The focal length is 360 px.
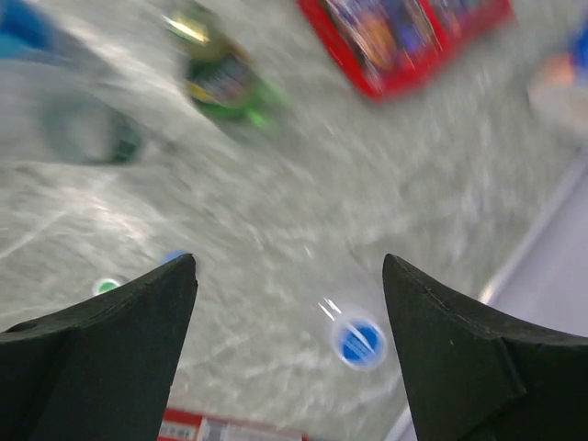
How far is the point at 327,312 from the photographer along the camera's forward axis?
16.64 inches

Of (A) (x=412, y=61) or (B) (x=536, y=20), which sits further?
(B) (x=536, y=20)

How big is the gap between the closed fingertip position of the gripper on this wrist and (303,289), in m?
0.28

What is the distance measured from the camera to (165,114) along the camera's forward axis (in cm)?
38.7

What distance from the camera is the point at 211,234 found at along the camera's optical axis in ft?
1.32

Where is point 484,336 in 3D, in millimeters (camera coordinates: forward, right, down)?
(67, 34, 22)

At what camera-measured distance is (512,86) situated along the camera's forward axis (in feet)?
1.34

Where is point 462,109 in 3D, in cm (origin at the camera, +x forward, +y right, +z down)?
(40.7, 18.3, -12.3)

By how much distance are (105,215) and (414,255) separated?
1.155ft

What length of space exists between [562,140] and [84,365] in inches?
19.98

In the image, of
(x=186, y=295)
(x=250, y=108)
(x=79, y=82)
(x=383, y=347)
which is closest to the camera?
(x=186, y=295)

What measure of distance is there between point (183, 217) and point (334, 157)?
0.593 feet

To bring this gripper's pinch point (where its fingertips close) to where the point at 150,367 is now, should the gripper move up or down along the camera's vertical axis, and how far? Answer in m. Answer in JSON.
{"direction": "down", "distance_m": 0.024}

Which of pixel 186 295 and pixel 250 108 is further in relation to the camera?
pixel 250 108

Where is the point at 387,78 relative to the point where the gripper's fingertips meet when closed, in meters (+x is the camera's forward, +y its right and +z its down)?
(0.200, 0.089, -0.154)

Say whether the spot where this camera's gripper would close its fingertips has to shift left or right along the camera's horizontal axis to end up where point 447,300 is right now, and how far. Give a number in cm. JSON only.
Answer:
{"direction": "right", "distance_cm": 4.3}

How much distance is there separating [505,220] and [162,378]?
42.6 centimetres

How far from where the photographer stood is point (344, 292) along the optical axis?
421mm

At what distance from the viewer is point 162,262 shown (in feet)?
1.32

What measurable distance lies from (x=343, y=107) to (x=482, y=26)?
15.9cm

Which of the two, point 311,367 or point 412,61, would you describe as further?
point 311,367

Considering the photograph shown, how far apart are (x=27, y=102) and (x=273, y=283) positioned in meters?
0.33

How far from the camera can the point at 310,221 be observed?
41.0 cm

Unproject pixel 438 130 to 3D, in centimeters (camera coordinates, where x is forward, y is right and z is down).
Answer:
(40.8, 15.6, -10.0)

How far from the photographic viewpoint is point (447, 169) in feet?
1.36

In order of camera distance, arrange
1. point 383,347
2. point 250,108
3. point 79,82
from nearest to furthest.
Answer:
point 250,108 < point 79,82 < point 383,347

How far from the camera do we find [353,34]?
13.30 inches
